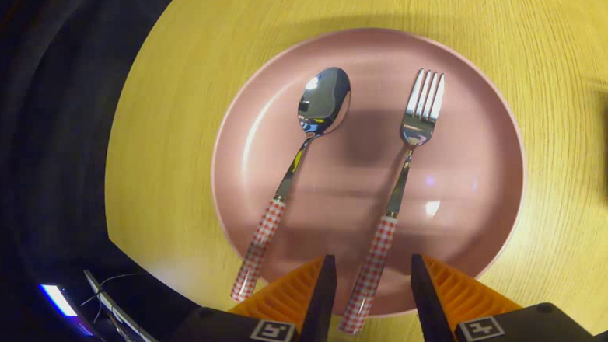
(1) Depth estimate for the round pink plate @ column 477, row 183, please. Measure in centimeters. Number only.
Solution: 12.8
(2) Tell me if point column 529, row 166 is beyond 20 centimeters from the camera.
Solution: no
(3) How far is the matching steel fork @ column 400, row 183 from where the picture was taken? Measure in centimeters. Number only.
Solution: 14.4
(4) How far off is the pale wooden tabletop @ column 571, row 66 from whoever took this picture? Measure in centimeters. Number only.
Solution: 9.8
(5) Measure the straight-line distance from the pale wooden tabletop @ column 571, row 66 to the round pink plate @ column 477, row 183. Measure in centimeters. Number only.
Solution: 14.8
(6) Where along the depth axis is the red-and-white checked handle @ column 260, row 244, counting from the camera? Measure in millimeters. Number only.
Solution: 165
